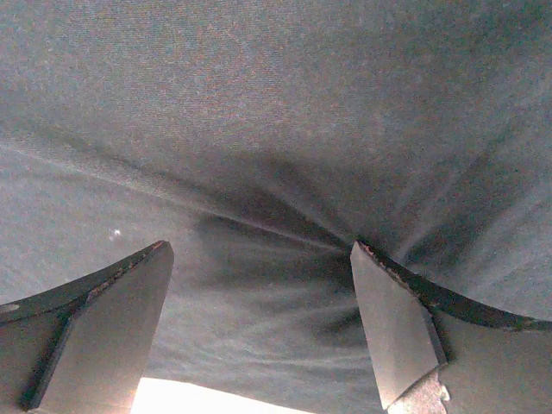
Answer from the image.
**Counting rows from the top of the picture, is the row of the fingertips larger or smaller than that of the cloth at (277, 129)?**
The row number is larger for the fingertips.

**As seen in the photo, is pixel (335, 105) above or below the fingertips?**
In the photo, pixel (335, 105) is above the fingertips.

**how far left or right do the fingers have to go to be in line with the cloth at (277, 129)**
Roughly 7 mm to the right for the cloth at (277, 129).

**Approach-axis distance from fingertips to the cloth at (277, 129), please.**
Approximately 20 mm.

